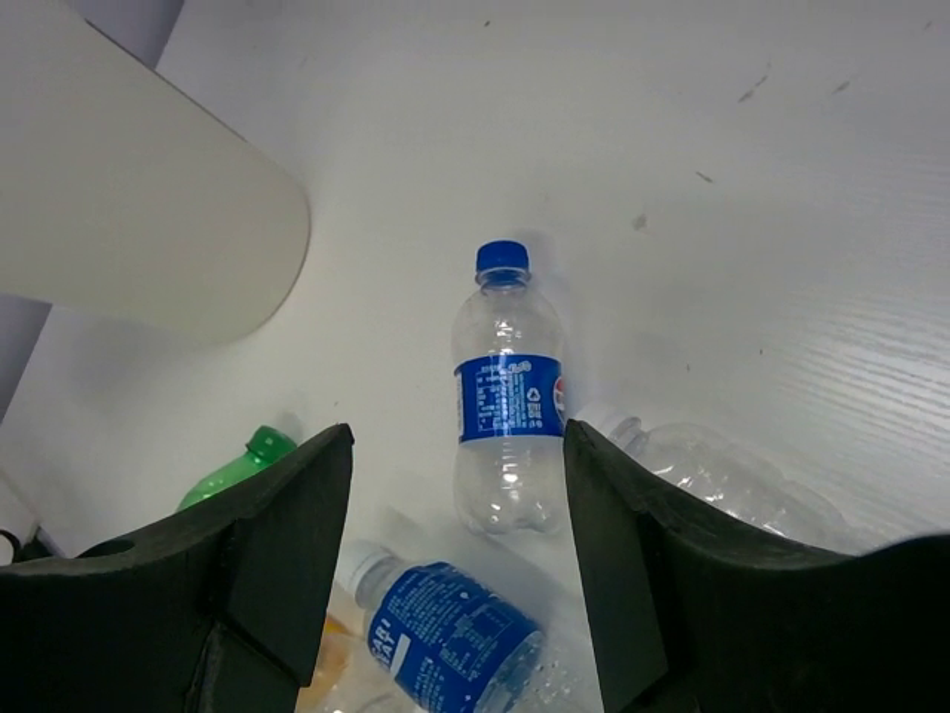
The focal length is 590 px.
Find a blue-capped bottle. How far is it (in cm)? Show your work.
Pixel: (506, 333)
Edges: (503, 241), (511, 529)
Size in pixels = sqrt((511 - 503)^2 + (529 - 241)^2) = 288 px
Real size ≈ 15.4 cm
Distance from the camera = focal length * real size / size in pixels = 590 * 15.4 / 288 = 31.5 cm
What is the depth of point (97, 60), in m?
0.320
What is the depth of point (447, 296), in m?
0.388
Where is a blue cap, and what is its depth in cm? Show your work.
Pixel: (502, 253)
Edges: (476, 257), (527, 255)
Size in pixels = sqrt((527 - 476)^2 + (257 - 255)^2) = 51 px
Real size ≈ 2.8 cm
Distance from the camera = focal length * real size / size in pixels = 590 * 2.8 / 51 = 32.4 cm
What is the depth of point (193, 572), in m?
0.069
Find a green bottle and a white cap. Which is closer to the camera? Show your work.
Green bottle: pixel (269, 444), depth ≈ 40.3 cm
White cap: pixel (361, 556), depth ≈ 32.7 cm
Comparison: 32.7 < 40.3
Closer to the camera: white cap
